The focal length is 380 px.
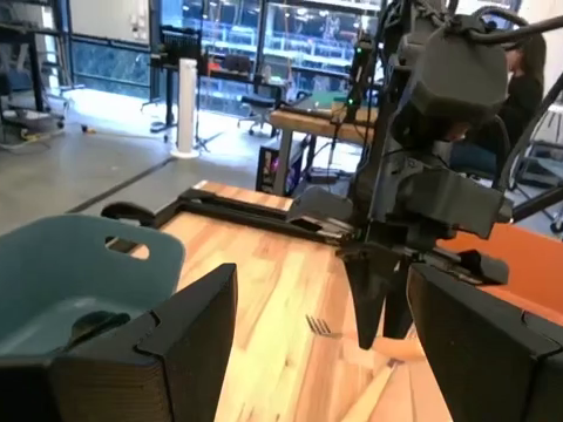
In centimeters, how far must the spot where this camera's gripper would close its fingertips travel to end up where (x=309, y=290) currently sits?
48.6

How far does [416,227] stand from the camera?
0.895 ft

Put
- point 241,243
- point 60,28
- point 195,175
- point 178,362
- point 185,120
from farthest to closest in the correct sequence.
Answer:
point 60,28
point 185,120
point 195,175
point 241,243
point 178,362

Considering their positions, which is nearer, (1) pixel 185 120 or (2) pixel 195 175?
(2) pixel 195 175

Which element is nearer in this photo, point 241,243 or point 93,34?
point 241,243

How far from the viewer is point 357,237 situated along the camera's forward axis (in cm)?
28.3

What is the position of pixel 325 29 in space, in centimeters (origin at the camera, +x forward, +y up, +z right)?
(413.9, 197.9, 48.2)

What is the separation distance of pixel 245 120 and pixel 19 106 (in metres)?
2.381

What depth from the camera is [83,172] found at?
2.936 m

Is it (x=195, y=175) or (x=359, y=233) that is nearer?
(x=359, y=233)

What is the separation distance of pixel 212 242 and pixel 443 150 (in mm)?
466

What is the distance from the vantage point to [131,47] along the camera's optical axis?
4.676 metres

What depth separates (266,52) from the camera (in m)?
4.180

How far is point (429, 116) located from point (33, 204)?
8.798ft

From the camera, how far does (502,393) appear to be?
65 millimetres

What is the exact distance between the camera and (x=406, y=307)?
27.6cm

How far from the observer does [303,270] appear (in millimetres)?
634

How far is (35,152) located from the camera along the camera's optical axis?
10.461 ft

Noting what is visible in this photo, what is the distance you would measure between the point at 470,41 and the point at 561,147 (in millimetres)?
4422

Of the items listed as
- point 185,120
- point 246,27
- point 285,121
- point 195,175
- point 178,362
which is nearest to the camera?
point 178,362

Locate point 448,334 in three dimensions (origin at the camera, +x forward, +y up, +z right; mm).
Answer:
(83, -27, 37)

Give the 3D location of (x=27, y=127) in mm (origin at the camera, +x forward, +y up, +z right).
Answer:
(3481, 765, -2313)

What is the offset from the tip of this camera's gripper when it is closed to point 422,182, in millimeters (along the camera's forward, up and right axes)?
(148, 40, 84)

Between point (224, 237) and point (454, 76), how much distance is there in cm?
52.6

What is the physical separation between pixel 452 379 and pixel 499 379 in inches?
0.67

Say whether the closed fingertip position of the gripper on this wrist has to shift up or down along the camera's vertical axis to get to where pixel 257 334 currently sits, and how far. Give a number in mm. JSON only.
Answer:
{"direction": "down", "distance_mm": 136}

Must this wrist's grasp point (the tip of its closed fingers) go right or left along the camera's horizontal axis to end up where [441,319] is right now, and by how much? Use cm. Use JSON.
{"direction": "right", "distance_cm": 2.4}
